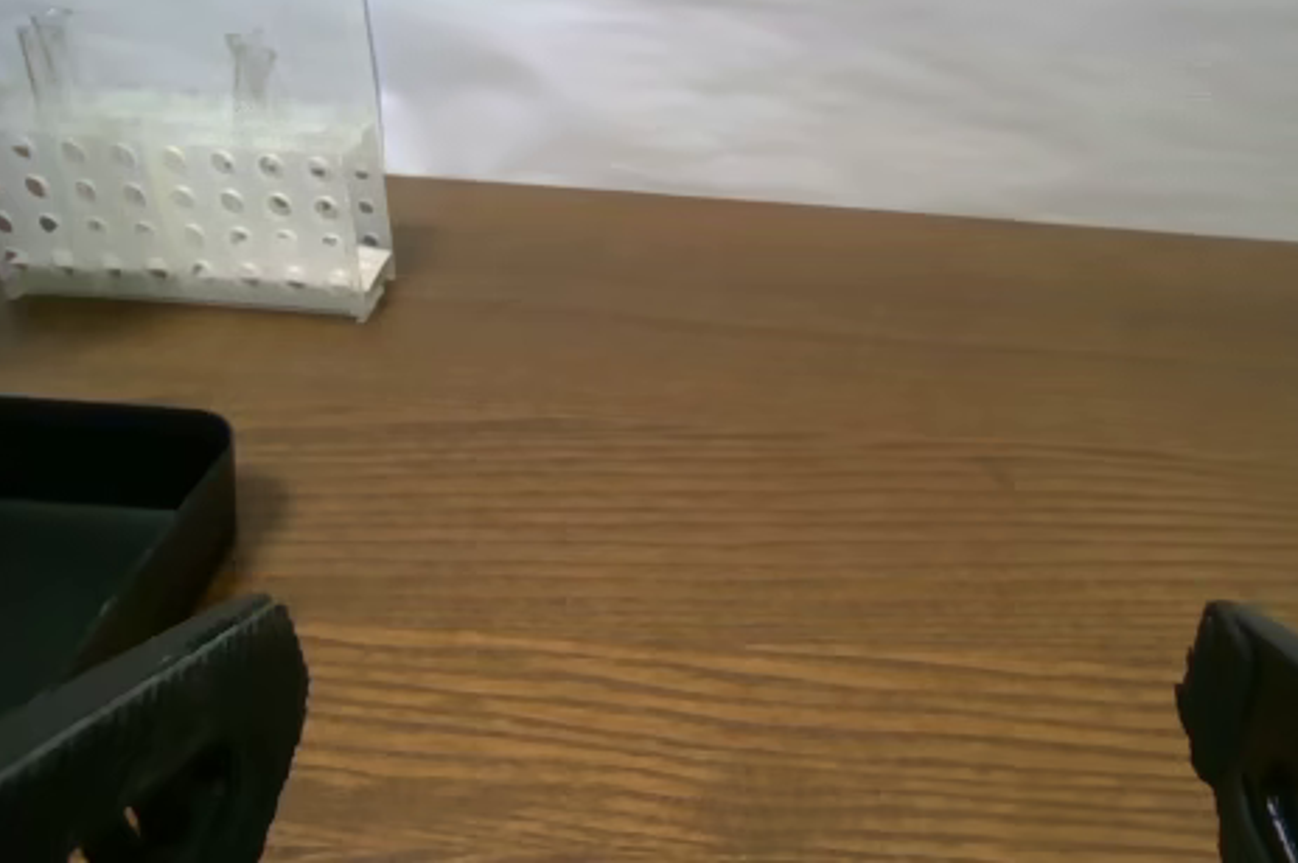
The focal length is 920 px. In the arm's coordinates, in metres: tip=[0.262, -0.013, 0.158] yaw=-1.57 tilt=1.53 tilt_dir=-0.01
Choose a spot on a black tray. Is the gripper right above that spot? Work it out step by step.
Black tray: at (37, 508)
Spot straight below the gripper: below the picture
Gap right in the picture ≈ -0.250 m
Gap up in the picture ≈ 0.187 m
Picture right, in the arm's axes = (cos(yaw), sin(yaw)) = (cos(-1.57), sin(-1.57)) = (0.001, -1.000)
Picture up, in the arm's axes = (-sin(yaw), cos(yaw)) = (1.000, 0.001)
Move = gap right * picture right + gap up * picture up = -0.250 * (0.001, -1.000) + 0.187 * (1.000, 0.001) = (0.187, 0.250) m
Goal = tip + move = (0.262, -0.013) + (0.187, 0.250) = (0.449, 0.237) m
Length of the move = sqrt(0.187^2 + 0.250^2) = 0.312 m
Lined up (within 0.02 m)? 0.312 >= 0.02, so no
